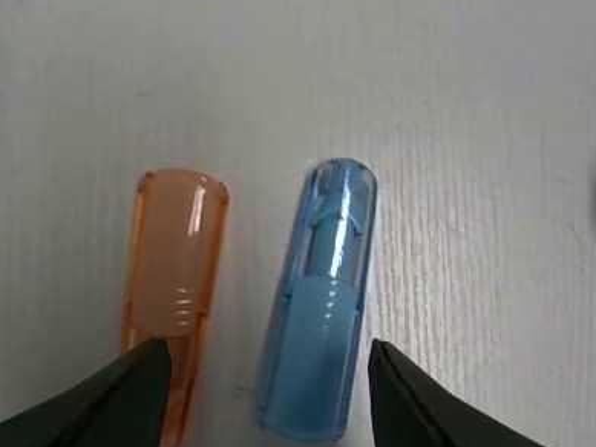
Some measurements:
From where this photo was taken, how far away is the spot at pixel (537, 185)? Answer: Approximately 19.4 centimetres.
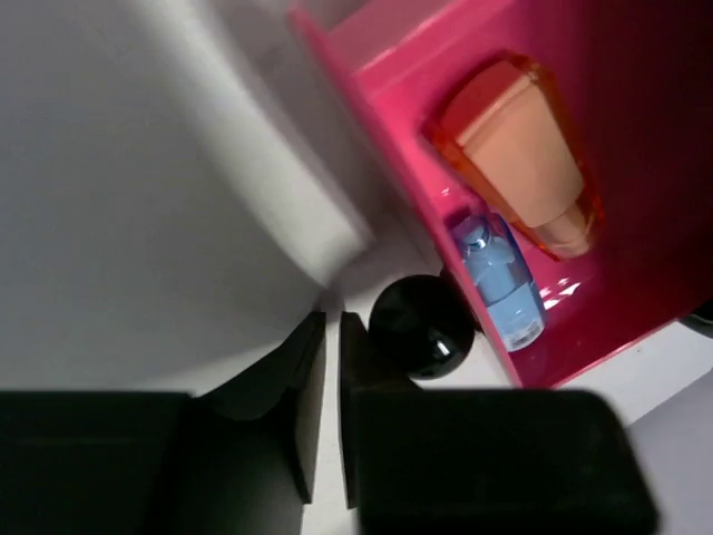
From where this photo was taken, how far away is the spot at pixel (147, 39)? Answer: Approximately 7.8 centimetres.
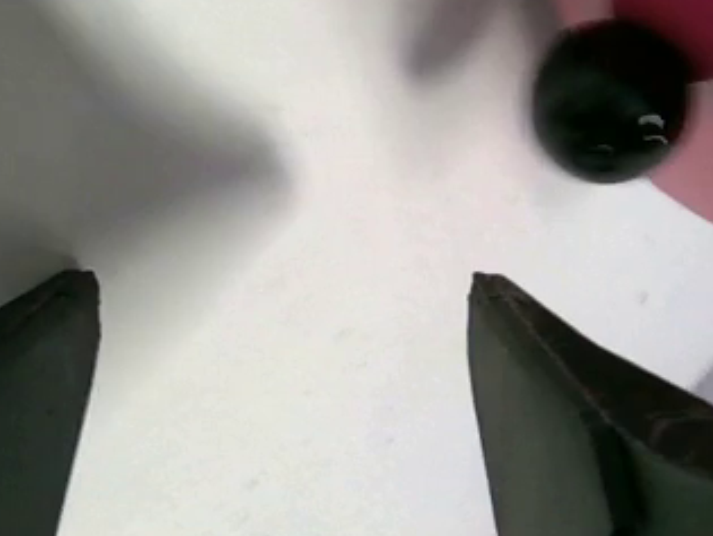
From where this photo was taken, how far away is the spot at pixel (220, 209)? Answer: Approximately 16.3 centimetres.
